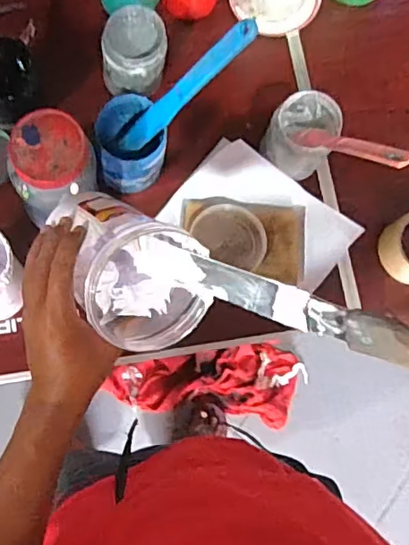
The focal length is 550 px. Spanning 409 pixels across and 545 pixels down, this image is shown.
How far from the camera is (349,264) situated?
2.496ft

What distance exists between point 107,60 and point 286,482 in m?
0.547

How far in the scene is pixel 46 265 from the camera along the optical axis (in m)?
0.405

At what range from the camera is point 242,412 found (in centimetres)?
138.1

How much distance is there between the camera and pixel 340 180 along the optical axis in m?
0.782

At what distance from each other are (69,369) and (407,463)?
1241 mm

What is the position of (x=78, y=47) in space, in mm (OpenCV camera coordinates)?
(-190, -334, 802)

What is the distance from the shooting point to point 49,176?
55.6 cm

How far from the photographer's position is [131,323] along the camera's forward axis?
44.9 centimetres

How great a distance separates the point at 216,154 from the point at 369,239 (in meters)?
0.234

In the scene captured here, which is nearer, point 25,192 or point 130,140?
point 25,192

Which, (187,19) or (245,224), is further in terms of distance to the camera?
(187,19)

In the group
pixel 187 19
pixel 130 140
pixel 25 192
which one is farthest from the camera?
pixel 187 19

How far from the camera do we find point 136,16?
69.8 centimetres

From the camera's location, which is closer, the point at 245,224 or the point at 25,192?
the point at 25,192

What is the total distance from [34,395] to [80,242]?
5.29 inches

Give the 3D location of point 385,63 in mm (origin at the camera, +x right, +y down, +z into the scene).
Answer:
(248, -294, 835)

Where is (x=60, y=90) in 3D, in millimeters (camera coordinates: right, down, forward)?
(-213, -266, 784)

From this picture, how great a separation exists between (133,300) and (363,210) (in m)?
0.434

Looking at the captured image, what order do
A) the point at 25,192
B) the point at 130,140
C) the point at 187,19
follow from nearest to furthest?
the point at 25,192 → the point at 130,140 → the point at 187,19

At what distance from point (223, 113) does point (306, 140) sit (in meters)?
0.169

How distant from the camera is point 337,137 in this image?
2.237ft

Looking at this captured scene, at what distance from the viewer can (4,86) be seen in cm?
67.3
